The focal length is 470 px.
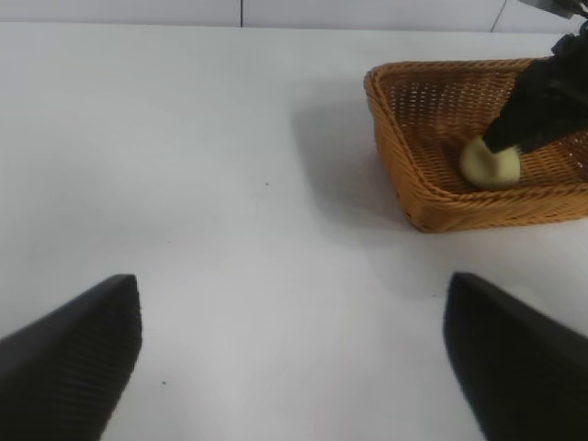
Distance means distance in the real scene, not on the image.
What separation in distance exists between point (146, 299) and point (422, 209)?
24.7 centimetres

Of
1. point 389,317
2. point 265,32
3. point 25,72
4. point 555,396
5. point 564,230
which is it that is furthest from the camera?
point 265,32

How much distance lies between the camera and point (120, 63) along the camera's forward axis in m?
0.588

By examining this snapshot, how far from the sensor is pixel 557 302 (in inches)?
17.19

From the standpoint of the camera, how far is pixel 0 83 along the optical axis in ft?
1.781

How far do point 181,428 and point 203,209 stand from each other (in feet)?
0.653

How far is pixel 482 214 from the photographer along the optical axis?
41.6 cm

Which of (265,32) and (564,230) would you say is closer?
(564,230)

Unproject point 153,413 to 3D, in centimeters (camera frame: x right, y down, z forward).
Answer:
(-10.4, 14.7, 34.1)

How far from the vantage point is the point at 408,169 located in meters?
0.410

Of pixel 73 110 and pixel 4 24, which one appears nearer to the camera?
pixel 73 110

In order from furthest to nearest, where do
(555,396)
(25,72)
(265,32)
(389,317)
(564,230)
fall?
1. (265,32)
2. (25,72)
3. (564,230)
4. (389,317)
5. (555,396)

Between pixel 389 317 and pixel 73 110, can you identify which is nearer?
pixel 389 317

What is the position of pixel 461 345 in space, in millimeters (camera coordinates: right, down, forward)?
(39, 33, 115)

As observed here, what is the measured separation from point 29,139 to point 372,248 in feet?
1.206

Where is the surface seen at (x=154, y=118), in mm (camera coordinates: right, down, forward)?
(-163, -101, 534)

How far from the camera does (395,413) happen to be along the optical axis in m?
0.358

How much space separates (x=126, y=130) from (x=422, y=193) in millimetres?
324

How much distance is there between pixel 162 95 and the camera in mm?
560

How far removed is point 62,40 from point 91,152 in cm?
20.8

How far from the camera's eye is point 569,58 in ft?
1.197

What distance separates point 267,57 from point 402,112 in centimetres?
21.0

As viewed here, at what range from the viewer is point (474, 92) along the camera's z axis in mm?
526
